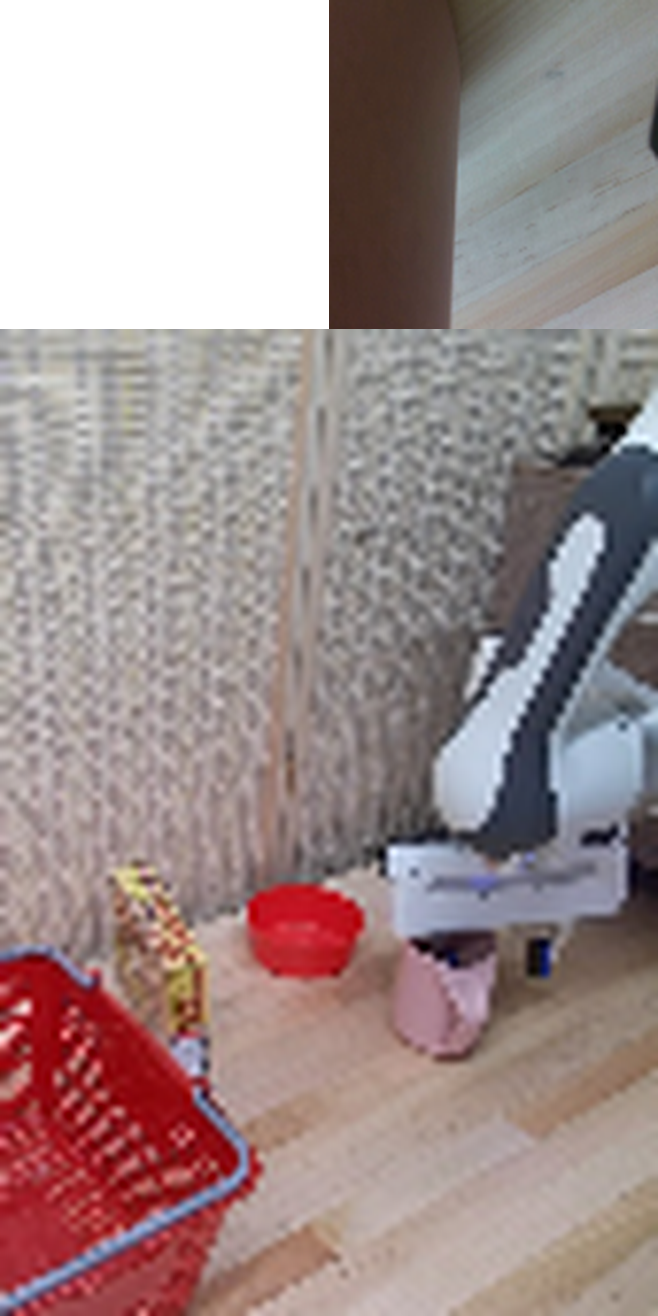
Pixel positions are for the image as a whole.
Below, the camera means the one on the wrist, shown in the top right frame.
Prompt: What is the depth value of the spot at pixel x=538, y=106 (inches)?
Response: About 4.6 inches

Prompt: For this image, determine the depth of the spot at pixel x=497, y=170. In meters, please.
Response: About 0.128 meters

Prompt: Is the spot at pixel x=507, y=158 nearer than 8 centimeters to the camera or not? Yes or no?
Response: No

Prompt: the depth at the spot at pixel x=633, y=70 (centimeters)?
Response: About 11.3 centimeters

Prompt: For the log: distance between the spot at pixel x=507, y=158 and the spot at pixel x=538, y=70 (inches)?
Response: About 1.1 inches

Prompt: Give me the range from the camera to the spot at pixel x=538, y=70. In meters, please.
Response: About 0.110 meters

